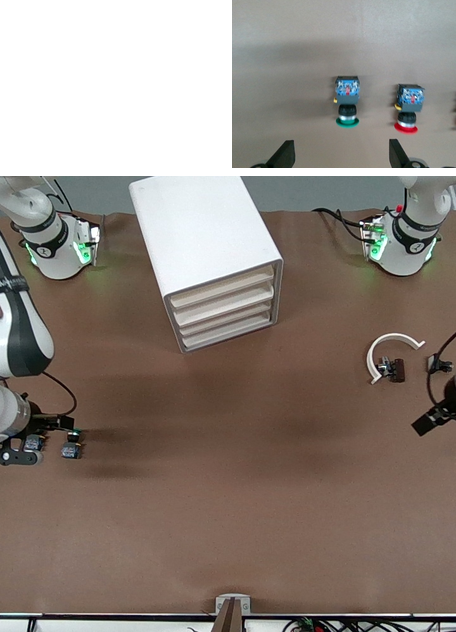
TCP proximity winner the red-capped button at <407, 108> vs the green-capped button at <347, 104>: the green-capped button
